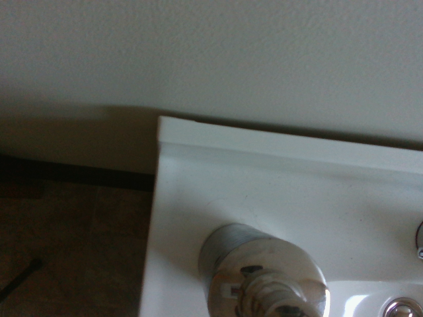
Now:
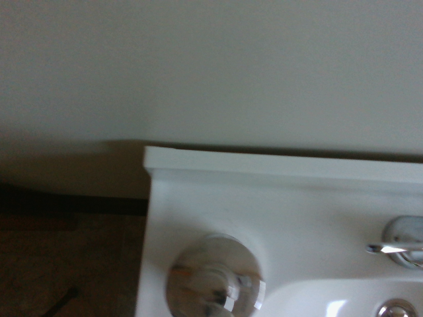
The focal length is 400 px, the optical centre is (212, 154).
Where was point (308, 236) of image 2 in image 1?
[335, 230]
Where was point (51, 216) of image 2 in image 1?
[17, 183]
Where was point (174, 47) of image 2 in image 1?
out of view
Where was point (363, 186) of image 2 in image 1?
[406, 180]
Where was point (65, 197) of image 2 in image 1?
[32, 162]
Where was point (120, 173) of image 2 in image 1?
[109, 143]
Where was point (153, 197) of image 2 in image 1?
[162, 176]
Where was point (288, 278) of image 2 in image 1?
hidden
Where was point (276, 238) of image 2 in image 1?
[300, 232]
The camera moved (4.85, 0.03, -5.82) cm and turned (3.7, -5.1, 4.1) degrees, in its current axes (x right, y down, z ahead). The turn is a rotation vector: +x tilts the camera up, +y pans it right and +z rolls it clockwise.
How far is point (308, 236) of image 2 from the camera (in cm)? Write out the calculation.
In image 1: (335, 230)
Lens distortion: small
With the camera's turn undone = (335, 230) rotated by (-3.7, 5.1, -4.1) degrees = (384, 249)
Shift in x = 384 - 308 = 76 px
Pixels from centre = 384 - 212 = 172 px
Depth = (focal length * move right - pixels from centre * move ahead) / shift = (400 * 4.85 - 172 * (-5.82)) / 76 = (1940 - (-1001.04)) / 76 = 2941.04 / 76 = 38.7 cm
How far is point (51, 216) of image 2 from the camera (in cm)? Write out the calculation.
In image 1: (17, 183)
Lens distortion: small
With the camera's turn undone = (17, 183) rotated by (-3.7, 5.1, -4.1) degrees = (61, 220)
Shift in x = 61 - 51 = 10 px
Pixels from centre = 61 - 212 = -151 px
Depth = (focal length * move right - pixels from centre * move ahead) / shift = (400 * 4.85 - (-151) * (-5.82)) / 10 = (1940 - 878.82) / 10 = 1061.18 / 10 = 106.1 cm
